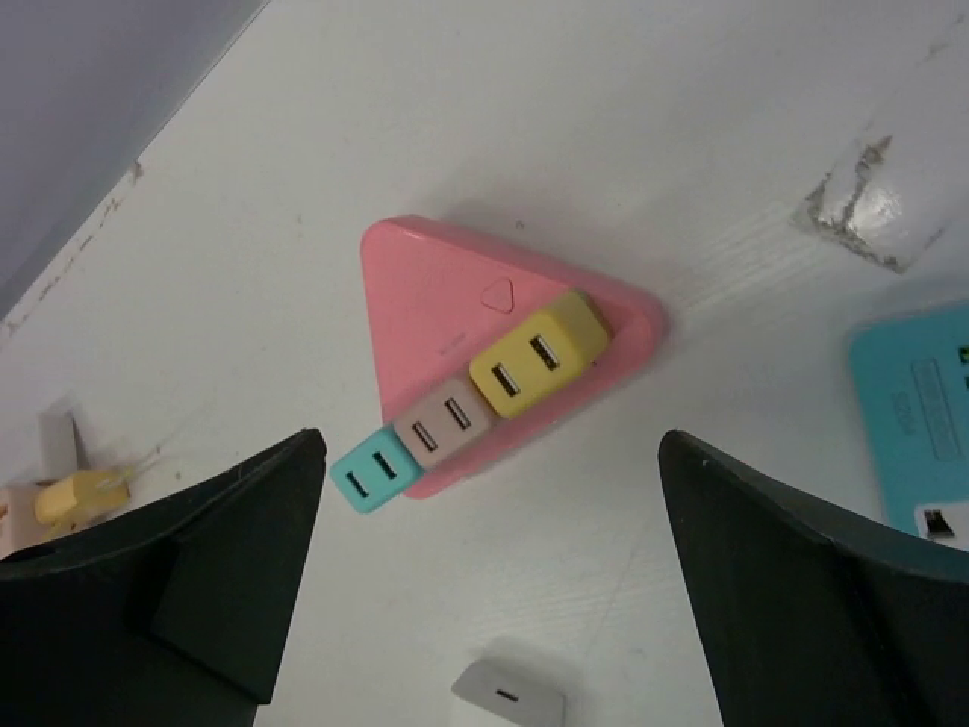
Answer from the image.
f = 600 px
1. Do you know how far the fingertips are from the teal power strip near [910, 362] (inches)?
It's 5.7 in.
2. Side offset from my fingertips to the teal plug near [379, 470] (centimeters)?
Roughly 4.6 cm left.
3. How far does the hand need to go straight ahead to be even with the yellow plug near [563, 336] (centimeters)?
Around 5.2 cm forward.
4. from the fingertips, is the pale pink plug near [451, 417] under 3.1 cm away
No.
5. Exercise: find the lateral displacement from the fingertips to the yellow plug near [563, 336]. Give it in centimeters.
Roughly 2.3 cm right for the yellow plug near [563, 336].
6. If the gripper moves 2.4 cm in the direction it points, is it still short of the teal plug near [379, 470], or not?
Yes.
